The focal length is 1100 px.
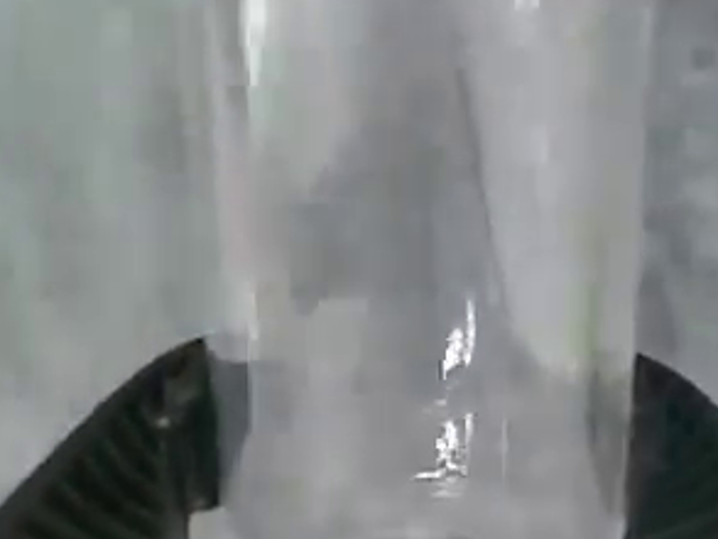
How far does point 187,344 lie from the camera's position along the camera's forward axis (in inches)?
5.05

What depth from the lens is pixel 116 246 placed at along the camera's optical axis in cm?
13.0

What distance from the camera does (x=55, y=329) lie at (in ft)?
0.443

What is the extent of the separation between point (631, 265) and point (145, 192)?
5.6cm

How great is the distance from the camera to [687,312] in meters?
0.129

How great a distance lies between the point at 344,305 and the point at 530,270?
2.1cm

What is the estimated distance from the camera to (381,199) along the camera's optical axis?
115 mm

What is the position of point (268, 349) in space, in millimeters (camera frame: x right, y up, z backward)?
(-10, -9, -126)

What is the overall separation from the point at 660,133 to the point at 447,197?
0.026 m

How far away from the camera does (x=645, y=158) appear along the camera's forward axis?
12.0cm

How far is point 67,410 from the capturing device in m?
0.140

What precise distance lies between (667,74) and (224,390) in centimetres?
6.0

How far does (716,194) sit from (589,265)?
17 mm

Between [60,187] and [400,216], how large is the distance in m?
0.040

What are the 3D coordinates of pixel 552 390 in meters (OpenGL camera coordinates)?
(0.022, -0.014, -0.125)

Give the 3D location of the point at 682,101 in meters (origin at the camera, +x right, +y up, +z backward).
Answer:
(0.035, 0.018, -0.118)

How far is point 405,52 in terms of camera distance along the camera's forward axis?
0.107 metres

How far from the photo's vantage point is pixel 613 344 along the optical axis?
0.412 ft
